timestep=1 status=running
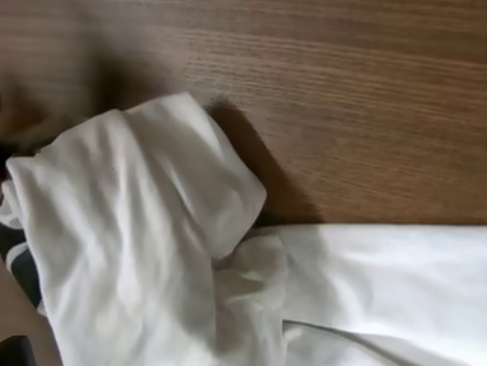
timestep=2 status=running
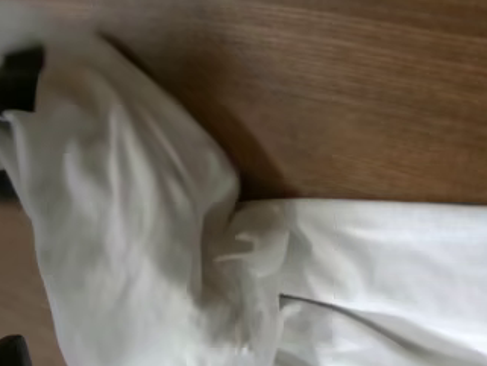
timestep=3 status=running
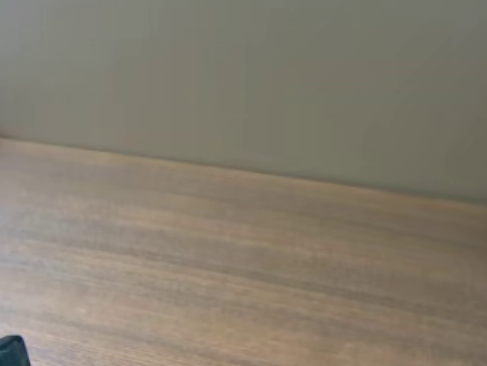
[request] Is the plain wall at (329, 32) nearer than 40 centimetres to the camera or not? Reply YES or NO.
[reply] NO
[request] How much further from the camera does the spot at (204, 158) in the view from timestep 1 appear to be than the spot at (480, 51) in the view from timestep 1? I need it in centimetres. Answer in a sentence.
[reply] The camera's distance to the spot at (204, 158) in the view from timestep 1 is greater than its distance to the spot at (480, 51) in the view from timestep 1 by 3.4 centimetres.
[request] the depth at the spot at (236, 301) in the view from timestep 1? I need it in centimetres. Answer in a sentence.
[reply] The distance from the camera to the spot at (236, 301) in the view from timestep 1 is 23.7 centimetres.
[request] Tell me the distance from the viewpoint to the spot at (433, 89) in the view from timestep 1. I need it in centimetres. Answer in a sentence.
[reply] From the look of it, the spot at (433, 89) in the view from timestep 1 is 23.4 centimetres from the camera.
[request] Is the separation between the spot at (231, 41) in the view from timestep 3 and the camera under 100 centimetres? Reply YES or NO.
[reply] YES
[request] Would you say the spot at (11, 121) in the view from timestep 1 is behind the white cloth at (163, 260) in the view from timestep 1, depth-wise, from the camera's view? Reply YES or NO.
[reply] YES
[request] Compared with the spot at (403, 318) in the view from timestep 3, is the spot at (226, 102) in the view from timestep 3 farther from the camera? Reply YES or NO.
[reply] YES
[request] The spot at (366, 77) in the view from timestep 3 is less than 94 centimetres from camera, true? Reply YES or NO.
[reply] YES
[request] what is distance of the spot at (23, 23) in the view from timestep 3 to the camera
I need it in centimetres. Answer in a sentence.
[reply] The spot at (23, 23) in the view from timestep 3 has a depth from the camera of 66.3 centimetres.
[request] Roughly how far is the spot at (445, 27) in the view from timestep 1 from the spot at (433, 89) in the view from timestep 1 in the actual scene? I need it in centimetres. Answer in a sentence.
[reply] Taking depth into account, the spot at (445, 27) in the view from timestep 1 and the spot at (433, 89) in the view from timestep 1 are 3.0 centimetres apart.
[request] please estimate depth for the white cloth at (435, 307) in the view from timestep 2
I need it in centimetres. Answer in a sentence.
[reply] The estimated depth of the white cloth at (435, 307) in the view from timestep 2 from the camera is 23.2 centimetres.
